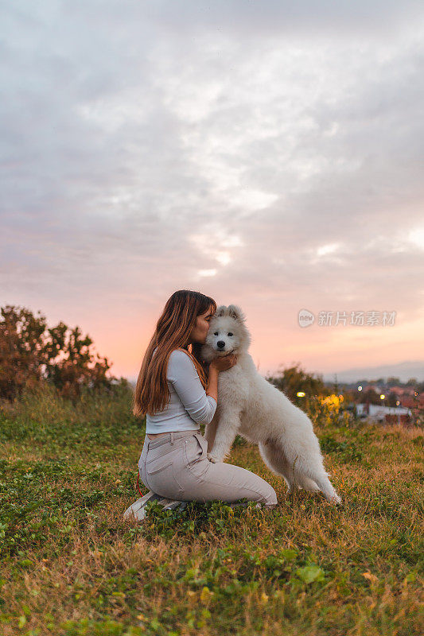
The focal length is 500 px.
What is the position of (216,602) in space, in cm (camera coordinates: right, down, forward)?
(2, 147, 260)

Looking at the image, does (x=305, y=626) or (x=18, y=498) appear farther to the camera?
(x=18, y=498)

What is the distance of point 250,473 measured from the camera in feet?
13.3

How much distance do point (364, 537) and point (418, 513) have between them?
0.85m

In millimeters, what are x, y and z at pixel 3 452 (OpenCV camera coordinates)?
(-3137, 2029, 7566)

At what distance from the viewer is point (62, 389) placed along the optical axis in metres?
11.7

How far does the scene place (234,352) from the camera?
441 cm

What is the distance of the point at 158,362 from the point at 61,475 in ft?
9.54

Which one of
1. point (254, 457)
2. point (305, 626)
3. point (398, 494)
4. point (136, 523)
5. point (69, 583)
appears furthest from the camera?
point (254, 457)

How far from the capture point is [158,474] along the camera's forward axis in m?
3.78

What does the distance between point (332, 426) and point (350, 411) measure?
0.80 meters

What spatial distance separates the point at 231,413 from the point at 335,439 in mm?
3583

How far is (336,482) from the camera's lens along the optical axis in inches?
192

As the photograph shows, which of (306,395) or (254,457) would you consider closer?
(254,457)

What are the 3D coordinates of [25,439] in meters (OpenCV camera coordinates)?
(-3.22, 2.10, 8.69)

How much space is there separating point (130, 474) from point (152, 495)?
1.81 m

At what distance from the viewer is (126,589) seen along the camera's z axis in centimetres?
288

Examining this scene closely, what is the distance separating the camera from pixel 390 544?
333cm

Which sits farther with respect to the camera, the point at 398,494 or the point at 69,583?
the point at 398,494

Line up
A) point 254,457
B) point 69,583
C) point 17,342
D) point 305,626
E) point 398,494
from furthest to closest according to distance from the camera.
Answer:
point 17,342
point 254,457
point 398,494
point 69,583
point 305,626

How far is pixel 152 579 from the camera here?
2850 mm

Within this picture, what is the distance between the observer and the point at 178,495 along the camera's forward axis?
3.85m

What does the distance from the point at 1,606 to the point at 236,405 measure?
7.05 ft
